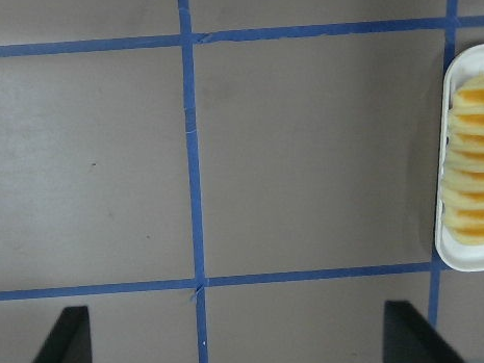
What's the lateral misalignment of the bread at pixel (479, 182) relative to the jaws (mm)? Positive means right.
232
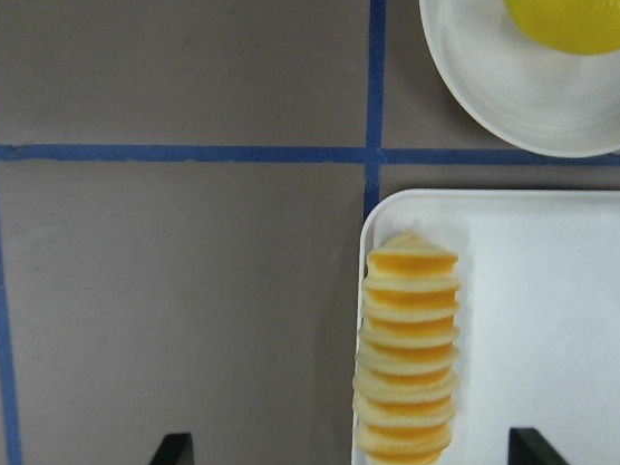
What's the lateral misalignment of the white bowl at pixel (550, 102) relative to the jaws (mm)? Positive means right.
140
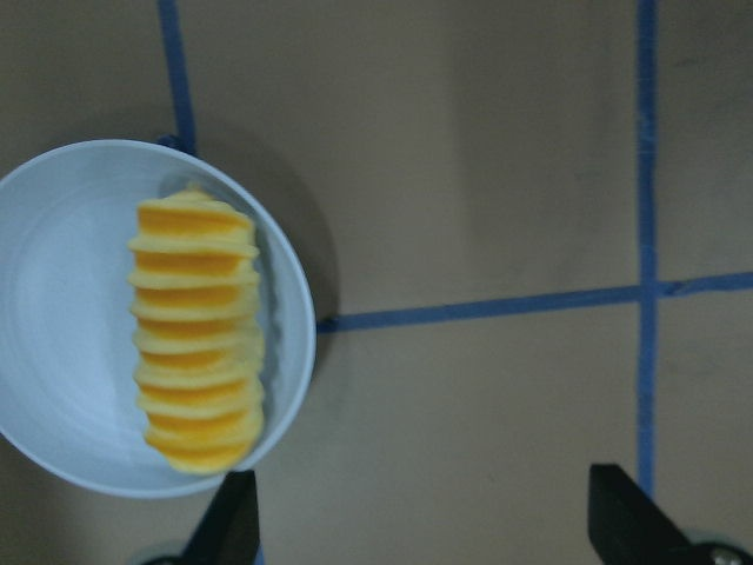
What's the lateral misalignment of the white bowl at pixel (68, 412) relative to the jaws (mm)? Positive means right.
-196
